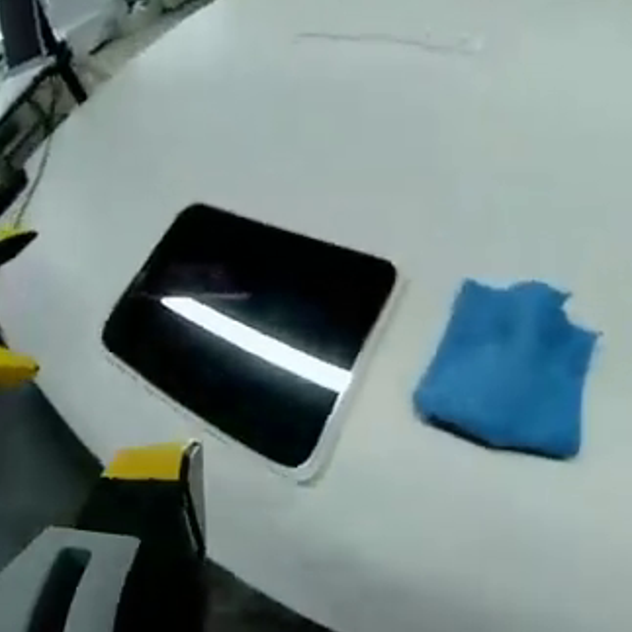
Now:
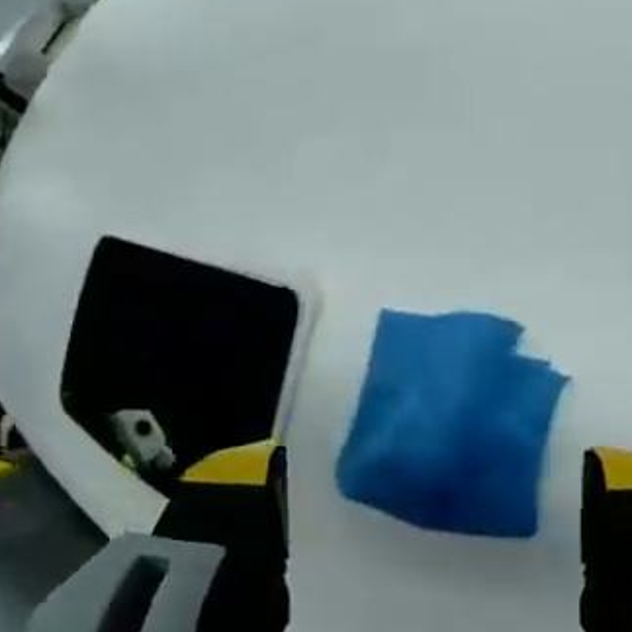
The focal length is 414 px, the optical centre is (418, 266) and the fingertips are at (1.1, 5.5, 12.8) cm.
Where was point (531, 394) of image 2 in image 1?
[575, 345]
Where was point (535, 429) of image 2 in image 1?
[577, 372]
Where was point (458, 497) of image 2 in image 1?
[518, 421]
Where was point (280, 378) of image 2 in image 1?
[372, 322]
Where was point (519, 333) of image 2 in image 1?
[566, 299]
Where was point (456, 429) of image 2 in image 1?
[519, 369]
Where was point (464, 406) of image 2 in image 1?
[528, 346]
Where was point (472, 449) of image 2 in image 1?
[530, 384]
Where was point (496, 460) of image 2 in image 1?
[548, 394]
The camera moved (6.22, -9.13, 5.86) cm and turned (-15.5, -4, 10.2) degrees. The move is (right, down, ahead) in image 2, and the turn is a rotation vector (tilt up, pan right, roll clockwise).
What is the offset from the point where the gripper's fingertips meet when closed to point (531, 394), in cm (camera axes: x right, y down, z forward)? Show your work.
Same point in image 1: (575, 345)
Lens distortion: small
Without the rotation = (575, 345) rotated by (15.5, 4, -10.2) degrees = (610, 201)
Disparity in y = 201 − 394 = -193 px
Pixels from centre = 201 − 266 = -65 px
Depth = (focal length × move down − pixels from centre × move ahead) ÷ disparity = (414 × (-9.13) − (-65) × 5.86) ÷ (-193) = (-3779.82 − (-380.9)) ÷ (-193) = -3398.92 ÷ (-193) = 17.6 cm
Right of the camera ≈ 5.1 cm
Down from the camera ≈ 5.8 cm
From the fingertips = (right, down, depth) − fingertips = (5.1, 5.8, 17.6) − (1.1, 5.5, 12.8) = (4.0, 0.3, 4.8) cm
Would the fingertips close on that exact spot? no
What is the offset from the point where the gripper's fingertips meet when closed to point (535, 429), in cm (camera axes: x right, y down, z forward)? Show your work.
Same point in image 1: (577, 372)
Lens distortion: large, but it has little effect on this depth
Without the rotation = (577, 372) rotated by (15.5, 4, -10.2) degrees = (614, 227)
Disparity in y = 227 − 429 = -202 px
Pixels from centre = 227 − 266 = -39 px
Depth = (focal length × move down − pixels from centre × move ahead) ÷ disparity = (414 × (-9.13) − (-39) × 5.86) ÷ (-202) = (-3779.82 − (-228.54)) ÷ (-202) = -3551.28 ÷ (-202) = 17.6 cm
Right of the camera ≈ 5.4 cm
Down from the camera ≈ 7.6 cm
From the fingertips = (right, down, depth) − fingertips = (5.4, 7.6, 17.6) − (1.1, 5.5, 12.8) = (4.3, 2.1, 4.8) cm
Would the fingertips close on that exact spot? no
